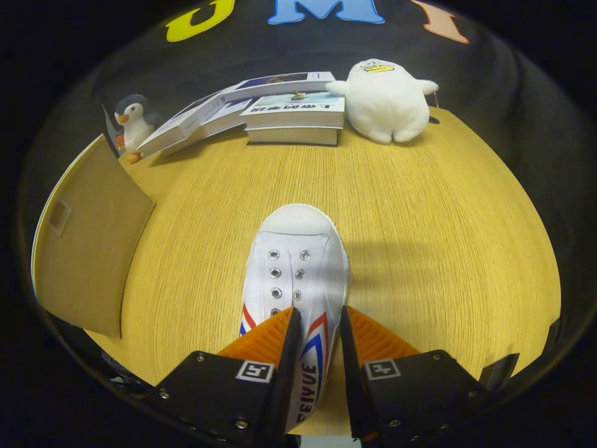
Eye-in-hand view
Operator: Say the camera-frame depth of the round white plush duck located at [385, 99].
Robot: Around 238 mm.
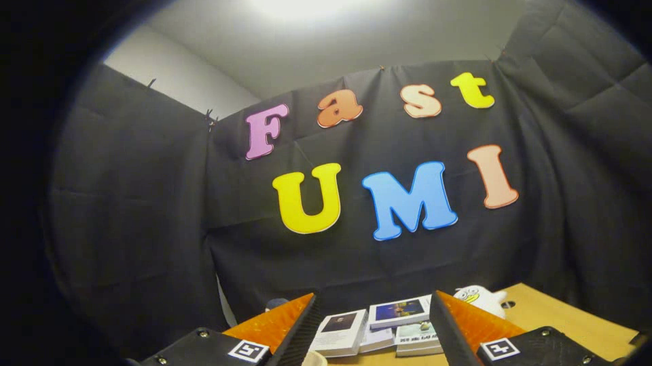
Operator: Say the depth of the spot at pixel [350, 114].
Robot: Around 1087 mm.
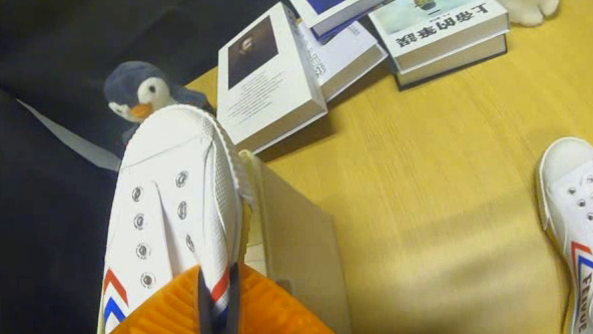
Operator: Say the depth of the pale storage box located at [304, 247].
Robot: Around 273 mm.
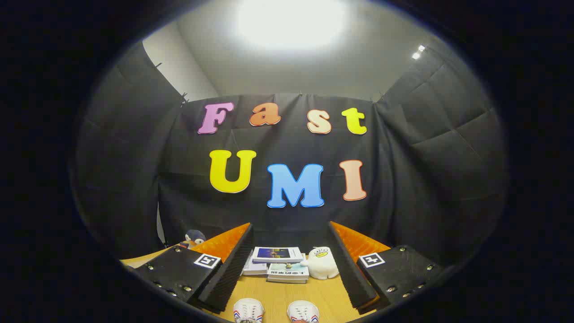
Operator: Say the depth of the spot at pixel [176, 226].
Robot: Around 785 mm.
